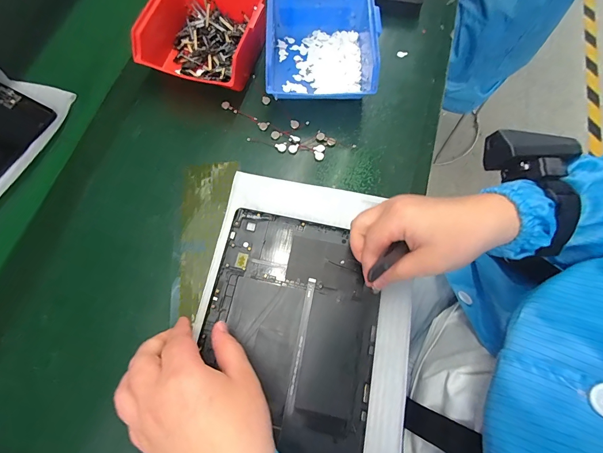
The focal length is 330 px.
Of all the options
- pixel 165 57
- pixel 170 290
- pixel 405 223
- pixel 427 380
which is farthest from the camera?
pixel 165 57

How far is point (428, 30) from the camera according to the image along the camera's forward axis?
440 mm

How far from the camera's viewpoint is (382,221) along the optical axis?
0.268 metres

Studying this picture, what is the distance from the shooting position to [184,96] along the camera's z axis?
0.391 m

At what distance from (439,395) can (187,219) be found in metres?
0.324

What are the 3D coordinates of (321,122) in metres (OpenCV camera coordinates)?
(0.023, -0.122, 0.385)

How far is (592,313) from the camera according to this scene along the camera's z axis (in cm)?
23.1

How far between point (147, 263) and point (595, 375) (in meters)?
0.350

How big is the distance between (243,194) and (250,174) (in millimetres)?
28

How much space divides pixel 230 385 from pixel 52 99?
0.400 m

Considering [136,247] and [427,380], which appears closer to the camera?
[136,247]

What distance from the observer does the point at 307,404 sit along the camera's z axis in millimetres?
283

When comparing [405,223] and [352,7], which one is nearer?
[405,223]

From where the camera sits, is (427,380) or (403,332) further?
(427,380)

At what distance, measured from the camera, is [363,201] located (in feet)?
1.137

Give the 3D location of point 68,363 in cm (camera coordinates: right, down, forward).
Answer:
(-20.5, 12.0, 28.2)

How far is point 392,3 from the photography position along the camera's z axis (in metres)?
0.434

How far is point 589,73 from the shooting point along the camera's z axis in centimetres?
124.3

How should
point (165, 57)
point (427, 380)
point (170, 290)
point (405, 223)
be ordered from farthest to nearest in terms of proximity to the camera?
1. point (165, 57)
2. point (427, 380)
3. point (170, 290)
4. point (405, 223)

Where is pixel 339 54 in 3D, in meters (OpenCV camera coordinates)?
(0.047, -0.218, 0.415)

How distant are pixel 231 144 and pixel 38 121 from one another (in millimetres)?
227

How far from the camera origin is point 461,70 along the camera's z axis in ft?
2.506

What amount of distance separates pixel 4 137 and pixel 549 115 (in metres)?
1.592
